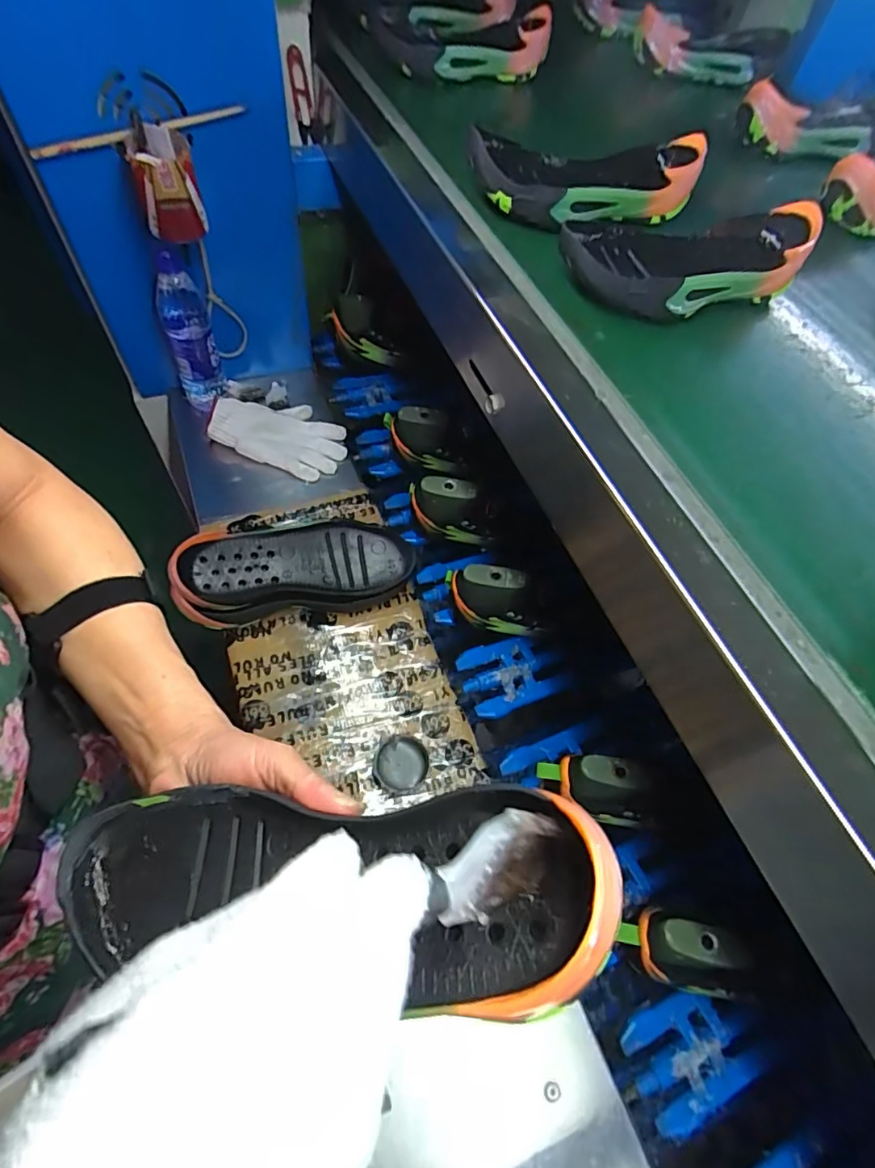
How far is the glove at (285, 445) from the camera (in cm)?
80.6
